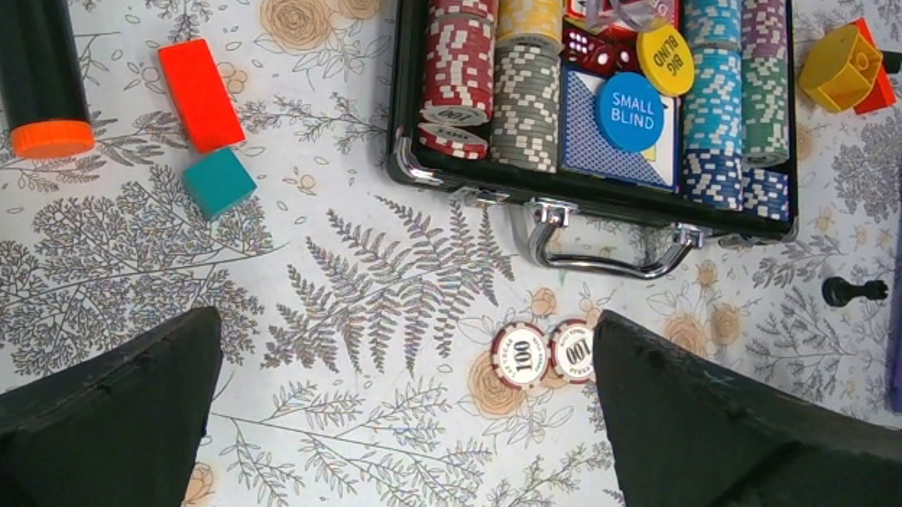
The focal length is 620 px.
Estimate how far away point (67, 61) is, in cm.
27.3
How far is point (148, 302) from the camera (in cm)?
29.9
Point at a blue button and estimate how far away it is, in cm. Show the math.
Position in the image: (630, 103)
Endpoints: (629, 72), (629, 150)
Apparent size = 150 - 72 = 78 px
Physical size ≈ 4.9 cm
Distance from the camera = focal length · physical size / apparent size = 620 · 4.9 / 78 = 38.9 cm
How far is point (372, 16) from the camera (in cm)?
36.2
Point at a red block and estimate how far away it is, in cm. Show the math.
Position in the image: (188, 64)
Endpoints: (180, 44), (220, 147)
Apparent size = √((220 - 180)² + (147 - 44)²) = 110 px
Physical size ≈ 5.4 cm
Distance from the camera = focal length · physical size / apparent size = 620 · 5.4 / 110 = 30.4 cm
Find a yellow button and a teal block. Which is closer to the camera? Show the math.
Yellow button: pixel (665, 57), depth ≈ 39.4 cm
Teal block: pixel (217, 182), depth ≈ 29.4 cm
Depths: 29.4 < 39.4
Closer to the camera: teal block
